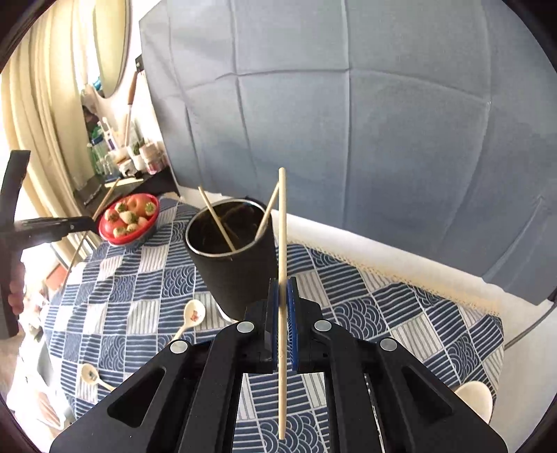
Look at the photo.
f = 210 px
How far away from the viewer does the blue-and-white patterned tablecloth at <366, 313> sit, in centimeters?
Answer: Approx. 30.1 cm
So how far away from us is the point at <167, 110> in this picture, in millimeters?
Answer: Approx. 480 mm
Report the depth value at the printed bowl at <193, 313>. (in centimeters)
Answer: Approx. 32.3 cm
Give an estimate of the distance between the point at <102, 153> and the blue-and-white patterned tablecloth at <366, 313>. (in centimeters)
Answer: Approx. 118.5 cm
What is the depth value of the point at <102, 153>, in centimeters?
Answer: Approx. 72.7 cm
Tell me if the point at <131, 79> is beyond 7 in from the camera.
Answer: Yes
